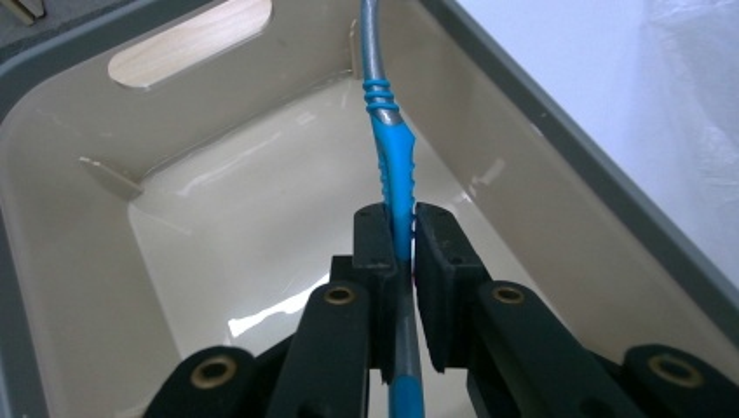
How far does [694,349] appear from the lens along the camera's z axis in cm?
12.0

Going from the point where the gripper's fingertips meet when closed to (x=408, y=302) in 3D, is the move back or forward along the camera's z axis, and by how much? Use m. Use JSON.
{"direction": "back", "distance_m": 0.026}

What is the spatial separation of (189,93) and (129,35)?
1.57 inches

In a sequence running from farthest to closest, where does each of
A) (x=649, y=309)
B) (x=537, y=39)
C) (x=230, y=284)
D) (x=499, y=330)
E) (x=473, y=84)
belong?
1. (x=537, y=39)
2. (x=230, y=284)
3. (x=473, y=84)
4. (x=649, y=309)
5. (x=499, y=330)

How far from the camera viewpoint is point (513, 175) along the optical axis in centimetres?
16.4

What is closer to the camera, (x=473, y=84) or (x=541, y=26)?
(x=473, y=84)

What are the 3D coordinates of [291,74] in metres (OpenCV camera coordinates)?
(-0.046, -0.081, 0.226)

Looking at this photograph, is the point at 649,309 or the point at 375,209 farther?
the point at 649,309

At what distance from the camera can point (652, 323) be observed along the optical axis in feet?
0.432

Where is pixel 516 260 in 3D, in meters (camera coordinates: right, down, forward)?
(0.077, 0.026, 0.196)

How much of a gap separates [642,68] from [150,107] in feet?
0.948

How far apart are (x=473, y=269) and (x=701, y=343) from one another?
9.8 cm

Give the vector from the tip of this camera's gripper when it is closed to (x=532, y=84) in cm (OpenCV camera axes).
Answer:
(4.8, -5.1, 1.9)

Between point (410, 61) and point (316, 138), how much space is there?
71 mm

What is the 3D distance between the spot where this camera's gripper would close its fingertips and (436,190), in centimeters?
10.5

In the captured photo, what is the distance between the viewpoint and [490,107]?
0.507 ft

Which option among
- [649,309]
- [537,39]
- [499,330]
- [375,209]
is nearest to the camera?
[499,330]

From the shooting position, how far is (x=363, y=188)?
216 millimetres

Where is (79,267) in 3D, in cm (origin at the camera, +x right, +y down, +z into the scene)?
(-12.5, 2.5, 16.2)

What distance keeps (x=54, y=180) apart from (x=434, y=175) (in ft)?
0.617

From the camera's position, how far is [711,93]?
0.739 feet

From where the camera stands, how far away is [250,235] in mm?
211

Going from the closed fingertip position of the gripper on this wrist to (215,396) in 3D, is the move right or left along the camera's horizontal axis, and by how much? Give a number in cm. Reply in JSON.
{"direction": "left", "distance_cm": 3.1}

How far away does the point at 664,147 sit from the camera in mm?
216

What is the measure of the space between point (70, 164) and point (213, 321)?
0.104m

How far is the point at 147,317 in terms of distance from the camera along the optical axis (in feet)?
0.608

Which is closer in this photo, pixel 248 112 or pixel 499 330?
pixel 499 330
